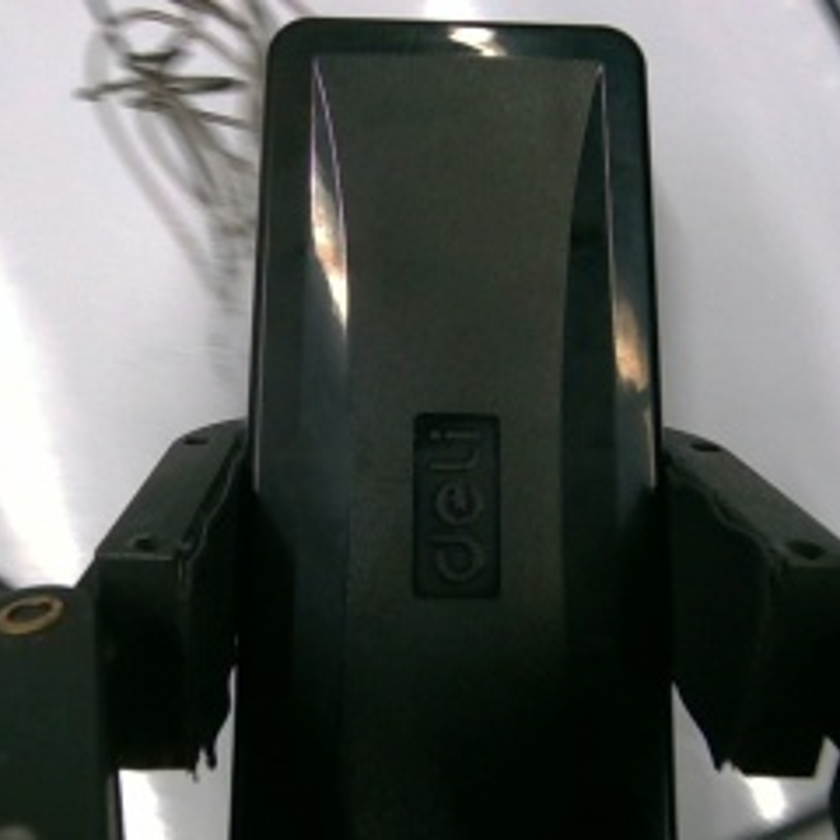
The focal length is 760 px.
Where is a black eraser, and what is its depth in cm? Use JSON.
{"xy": [446, 435], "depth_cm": 8.0}
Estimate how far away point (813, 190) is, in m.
0.128
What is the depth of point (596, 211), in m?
0.083
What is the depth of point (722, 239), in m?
0.126
